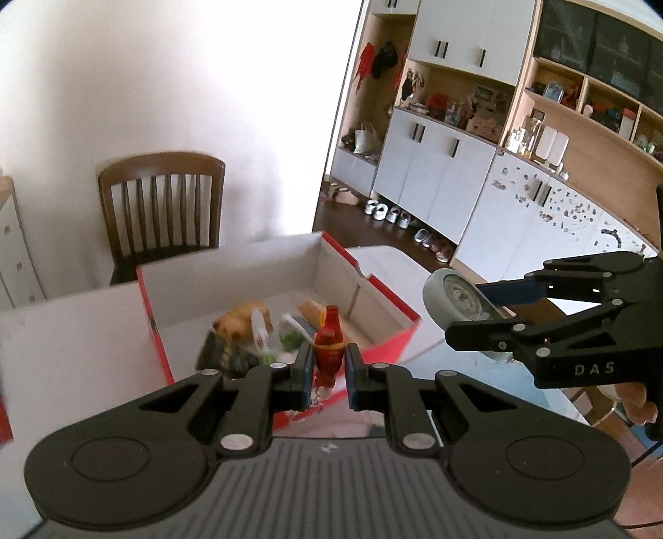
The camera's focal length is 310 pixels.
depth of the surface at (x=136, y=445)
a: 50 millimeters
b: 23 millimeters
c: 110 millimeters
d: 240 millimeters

a

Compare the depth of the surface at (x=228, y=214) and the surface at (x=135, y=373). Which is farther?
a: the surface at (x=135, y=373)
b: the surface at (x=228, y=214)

b

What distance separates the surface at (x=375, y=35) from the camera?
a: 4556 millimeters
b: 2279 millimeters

b

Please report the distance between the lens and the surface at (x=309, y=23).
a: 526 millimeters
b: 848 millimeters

b

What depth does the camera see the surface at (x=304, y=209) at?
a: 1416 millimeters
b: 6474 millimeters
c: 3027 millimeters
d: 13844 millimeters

a

